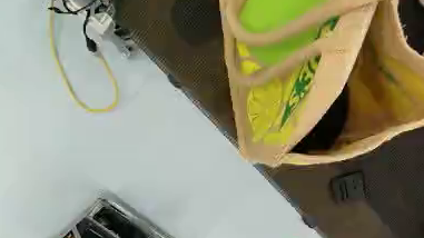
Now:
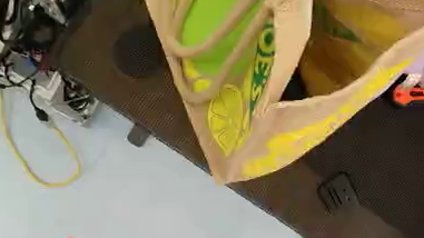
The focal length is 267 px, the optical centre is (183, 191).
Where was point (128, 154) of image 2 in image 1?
[165, 95]
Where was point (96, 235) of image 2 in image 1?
[124, 164]
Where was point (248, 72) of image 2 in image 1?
[292, 76]
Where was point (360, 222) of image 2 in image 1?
[359, 218]
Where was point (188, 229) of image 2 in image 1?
[208, 177]
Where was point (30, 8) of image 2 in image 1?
out of view
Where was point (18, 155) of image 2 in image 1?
[62, 74]
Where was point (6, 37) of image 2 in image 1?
out of view
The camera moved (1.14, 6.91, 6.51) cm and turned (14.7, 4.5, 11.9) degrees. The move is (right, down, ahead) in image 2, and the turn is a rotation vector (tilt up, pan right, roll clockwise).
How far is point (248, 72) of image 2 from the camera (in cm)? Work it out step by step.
In image 1: (292, 76)
Lens distortion: small
Without the rotation = (292, 76) rotated by (-14.7, -4.5, -11.9) degrees = (244, 137)
Disparity in y = 137 - 72 = 65 px
Pixels from centre = 137 - 191 = -54 px
Depth = (focal length * move down - pixels from centre * move ahead) / disparity = (267 * 6.91 - (-54) * 6.51) / 65 = (1844.97 - (-351.54)) / 65 = 2196.51 / 65 = 33.8 cm
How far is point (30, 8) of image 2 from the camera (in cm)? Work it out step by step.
In image 1: out of view, so can't triangulate
Depth by eye: about 61.2 cm
